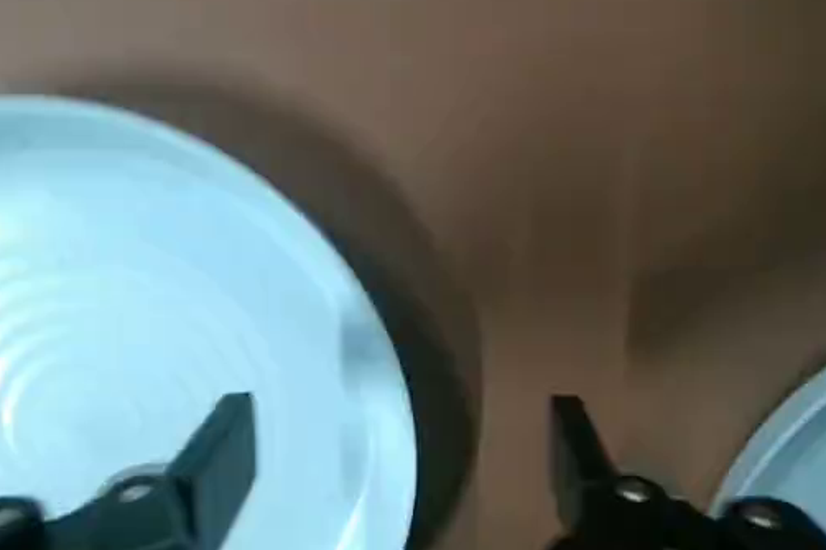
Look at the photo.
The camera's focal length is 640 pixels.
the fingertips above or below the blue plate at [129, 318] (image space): below
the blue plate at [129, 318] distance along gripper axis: 0.7 inches
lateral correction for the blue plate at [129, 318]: left
